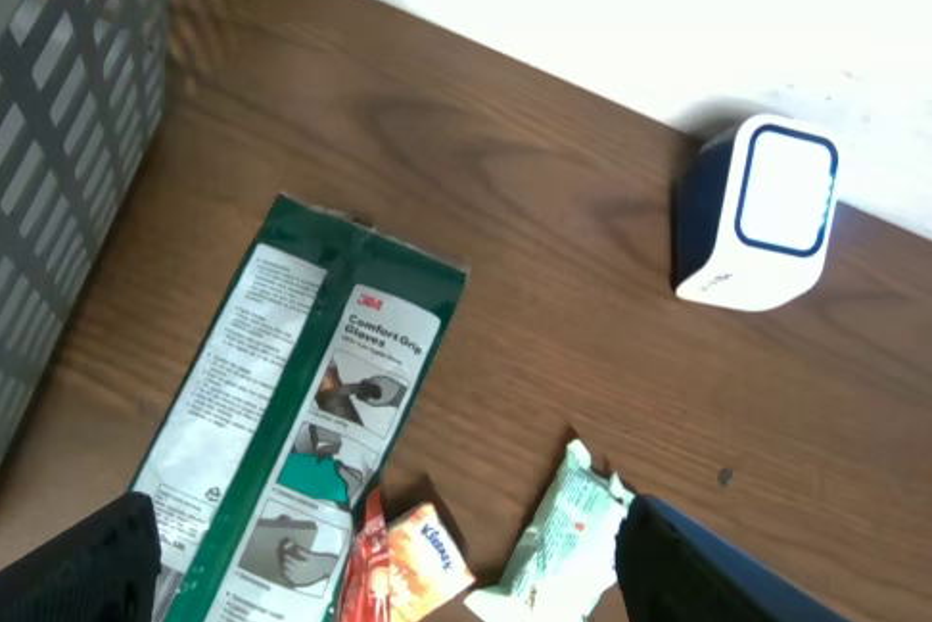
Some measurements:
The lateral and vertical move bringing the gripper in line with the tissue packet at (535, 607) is 8.8 centimetres to the right and 24.3 centimetres down.
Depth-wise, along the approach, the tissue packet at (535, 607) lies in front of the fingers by 17.7 centimetres.
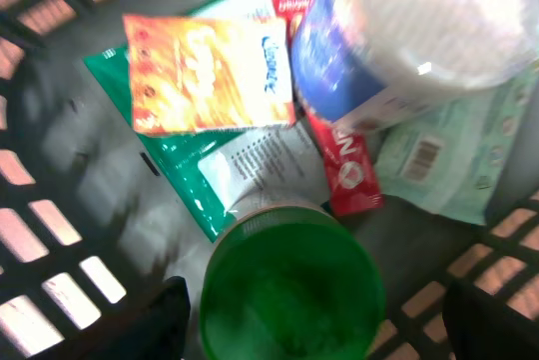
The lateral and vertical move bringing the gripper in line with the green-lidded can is 0.6 centimetres to the left and 1.4 centimetres down.
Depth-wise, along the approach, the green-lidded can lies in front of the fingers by 0.9 centimetres.
